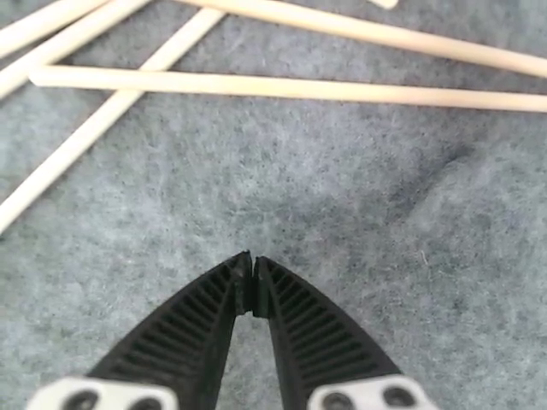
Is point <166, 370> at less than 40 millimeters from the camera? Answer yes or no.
no
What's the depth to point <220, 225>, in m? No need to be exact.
0.13 meters
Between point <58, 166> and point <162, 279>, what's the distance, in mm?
48 millimeters
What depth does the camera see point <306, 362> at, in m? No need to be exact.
0.09 meters
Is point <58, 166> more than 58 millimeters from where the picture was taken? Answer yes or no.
yes
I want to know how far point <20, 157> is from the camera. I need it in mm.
119 millimeters
